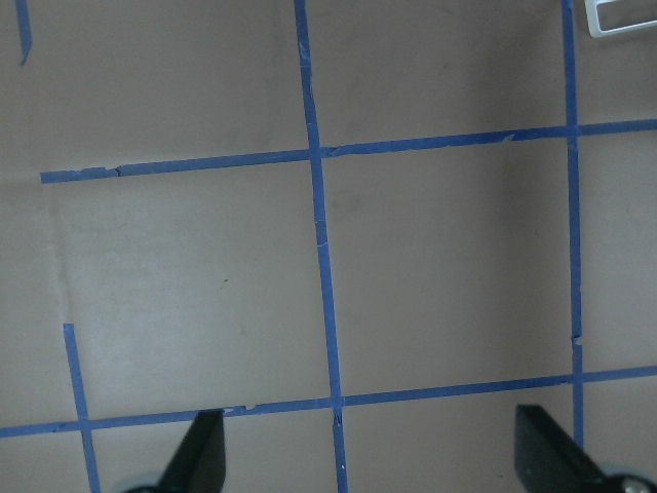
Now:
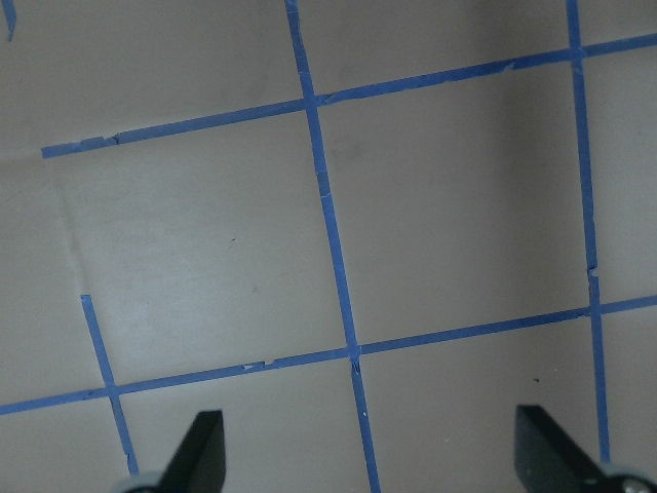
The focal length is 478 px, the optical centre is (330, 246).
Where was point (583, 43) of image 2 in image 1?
[579, 122]
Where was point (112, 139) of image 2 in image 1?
[114, 170]
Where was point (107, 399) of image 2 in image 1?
[78, 433]
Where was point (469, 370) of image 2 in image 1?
[450, 429]
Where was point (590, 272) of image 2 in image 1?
[574, 340]
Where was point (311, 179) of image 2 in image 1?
[309, 227]
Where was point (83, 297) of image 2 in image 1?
[66, 326]
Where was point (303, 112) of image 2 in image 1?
[307, 162]
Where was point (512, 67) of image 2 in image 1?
[511, 138]
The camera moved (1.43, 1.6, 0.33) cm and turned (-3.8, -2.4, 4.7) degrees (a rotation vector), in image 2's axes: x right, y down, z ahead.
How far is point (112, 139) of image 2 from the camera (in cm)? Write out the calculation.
Match in image 1: (114, 170)
Lens distortion: small
Without the rotation = (114, 170) rotated by (3.8, 2.4, -4.7) degrees = (129, 156)
Shift in x = 129 − 112 = 17 px
Pixels from centre = 129 − 330 = -201 px
Depth = (focal length × move right − pixels from centre × move ahead) ÷ shift = (478 × 1.43 − (-201) × 0.33) ÷ 17 = (683.54 − (-66.33)) ÷ 17 = 749.87 ÷ 17 = 44.1 cm
